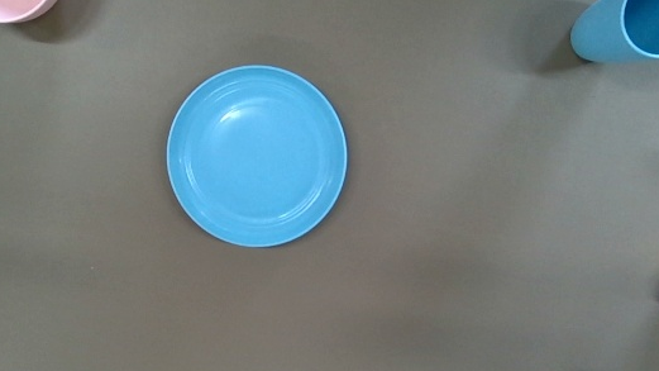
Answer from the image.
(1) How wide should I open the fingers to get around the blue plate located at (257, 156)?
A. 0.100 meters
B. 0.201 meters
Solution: B. 0.201 meters
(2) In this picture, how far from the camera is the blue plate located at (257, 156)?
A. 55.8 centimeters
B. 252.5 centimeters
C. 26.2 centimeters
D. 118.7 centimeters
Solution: A. 55.8 centimeters
